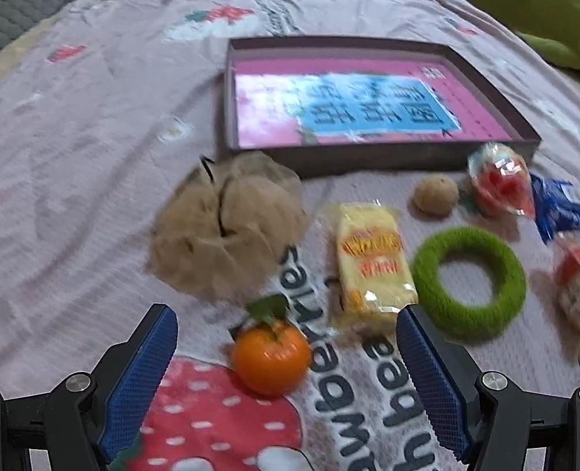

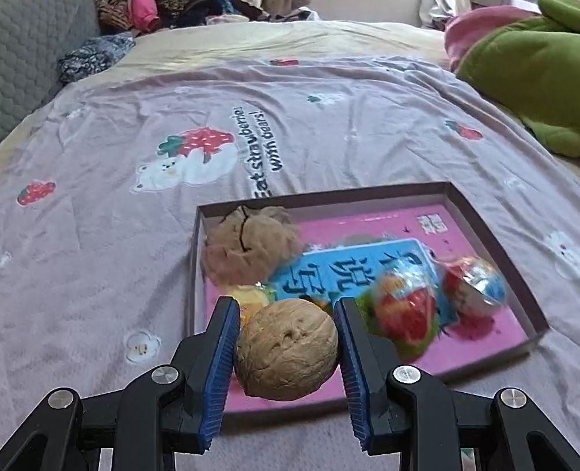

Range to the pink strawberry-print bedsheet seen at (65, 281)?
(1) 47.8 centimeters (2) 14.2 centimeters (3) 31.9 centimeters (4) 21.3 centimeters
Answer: 3
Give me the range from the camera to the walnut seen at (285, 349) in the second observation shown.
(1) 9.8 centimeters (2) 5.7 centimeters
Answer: 1
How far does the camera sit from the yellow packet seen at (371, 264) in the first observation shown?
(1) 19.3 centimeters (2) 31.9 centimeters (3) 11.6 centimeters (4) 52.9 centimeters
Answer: 1
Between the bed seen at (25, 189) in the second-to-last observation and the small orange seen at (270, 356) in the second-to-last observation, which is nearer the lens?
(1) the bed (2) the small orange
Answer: 2
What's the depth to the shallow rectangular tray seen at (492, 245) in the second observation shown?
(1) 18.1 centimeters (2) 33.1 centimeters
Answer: 2
